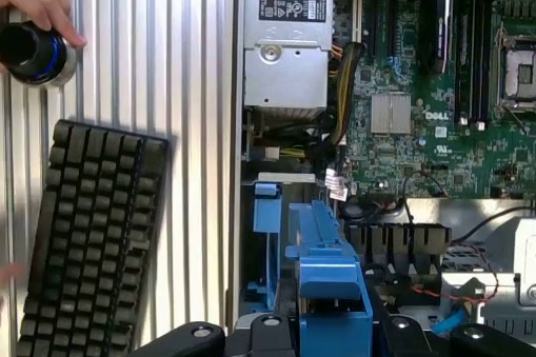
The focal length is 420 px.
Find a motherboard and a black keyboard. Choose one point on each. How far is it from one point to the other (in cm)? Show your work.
Motherboard: at (485, 86), depth ≈ 46.1 cm
Black keyboard: at (88, 245), depth ≈ 44.6 cm
Gap in the image plane ≈ 47.0 cm
Depth gap = 46.1 - 44.6 = 1.5 cm
Total distance = √(gap in the image plane² + depth gap²) = √(47.0² + 1.5²) = 47.0 cm
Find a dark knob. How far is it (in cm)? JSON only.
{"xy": [30, 50], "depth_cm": 41.8}
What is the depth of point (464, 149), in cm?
47.1
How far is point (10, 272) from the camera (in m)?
0.473
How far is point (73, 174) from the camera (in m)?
0.441
